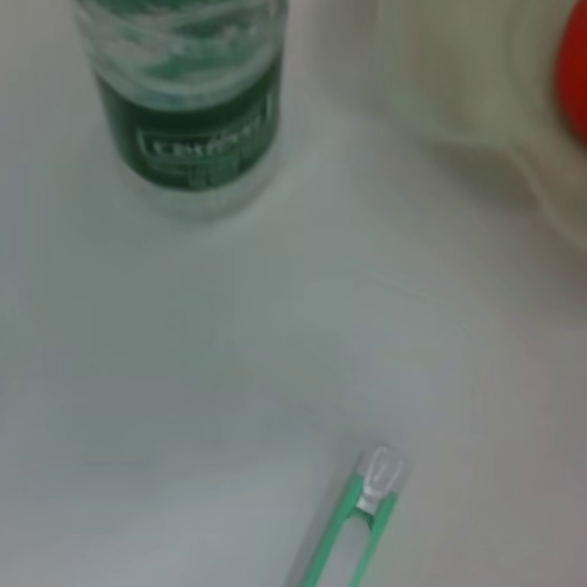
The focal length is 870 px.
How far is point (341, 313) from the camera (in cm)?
30.3
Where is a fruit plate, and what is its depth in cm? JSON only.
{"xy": [470, 94], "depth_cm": 32.2}
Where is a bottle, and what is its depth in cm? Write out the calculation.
Pixel: (187, 94)
Edge pixels: (100, 97), (280, 97)
Apparent size = 280 − 100 = 180 px
Actual size ≈ 5.4 cm
Distance from the camera = focal length × actual size / apparent size = 870 × 5.4 / 180 = 26.1 cm
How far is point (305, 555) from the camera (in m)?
0.281
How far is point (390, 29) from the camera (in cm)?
31.8
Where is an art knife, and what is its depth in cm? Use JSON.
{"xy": [339, 571], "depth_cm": 27.7}
